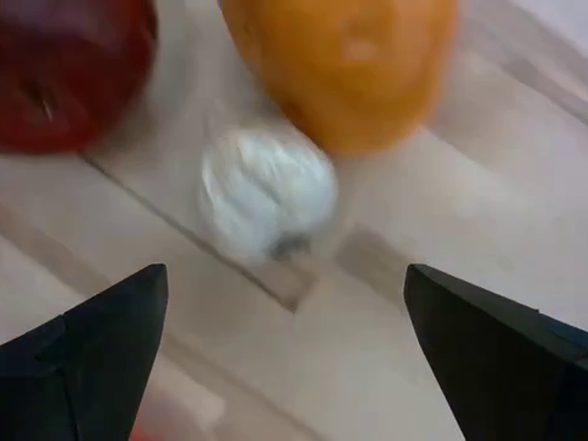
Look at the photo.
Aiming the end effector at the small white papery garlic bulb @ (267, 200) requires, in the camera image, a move up.
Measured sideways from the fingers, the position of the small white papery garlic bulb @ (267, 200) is 0.008 meters left.
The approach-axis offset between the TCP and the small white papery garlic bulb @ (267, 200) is 0.011 meters.
